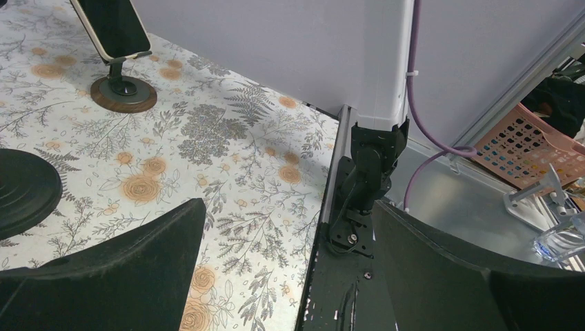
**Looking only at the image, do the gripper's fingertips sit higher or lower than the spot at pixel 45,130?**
lower

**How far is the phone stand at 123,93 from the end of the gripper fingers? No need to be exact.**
roughly 43 cm

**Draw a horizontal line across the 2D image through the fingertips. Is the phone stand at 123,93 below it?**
no

